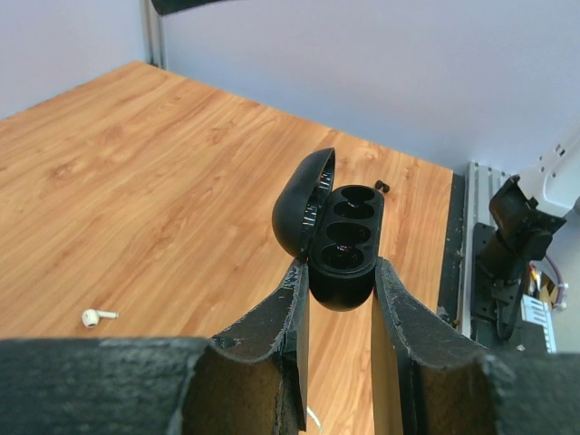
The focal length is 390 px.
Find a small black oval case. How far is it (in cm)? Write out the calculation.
Pixel: (325, 219)
Edge pixels: (285, 186), (374, 271)
Apparent size = √((374 − 285)² + (271 − 186)²) = 123 px
True size ≈ 4.1 cm
Depth = focal length × true size ÷ apparent size = 390 × 4.1 ÷ 123 = 13.0 cm
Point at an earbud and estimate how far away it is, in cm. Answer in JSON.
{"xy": [93, 314], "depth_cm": 39.7}
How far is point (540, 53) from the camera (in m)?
0.676
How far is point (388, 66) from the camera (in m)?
0.757
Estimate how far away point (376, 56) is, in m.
0.751
